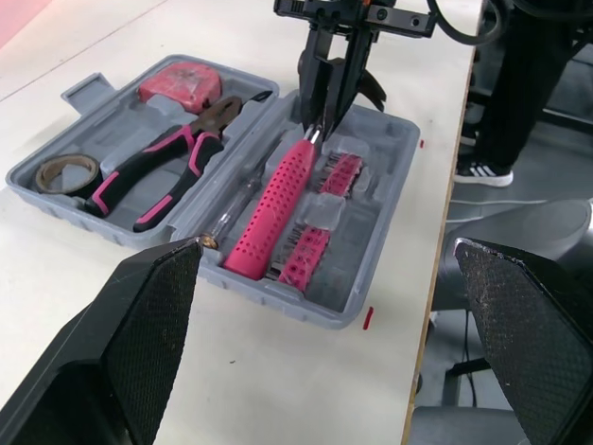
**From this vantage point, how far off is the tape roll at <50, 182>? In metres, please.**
0.253 m from the camera.

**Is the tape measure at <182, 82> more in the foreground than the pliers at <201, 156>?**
no

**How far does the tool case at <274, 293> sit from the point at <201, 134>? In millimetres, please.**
I get 145 mm.

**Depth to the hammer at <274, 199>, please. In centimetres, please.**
Close to 24.4 cm.

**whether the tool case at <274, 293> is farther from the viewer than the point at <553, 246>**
no

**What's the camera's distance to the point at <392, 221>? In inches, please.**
Somewhere near 10.7 in.

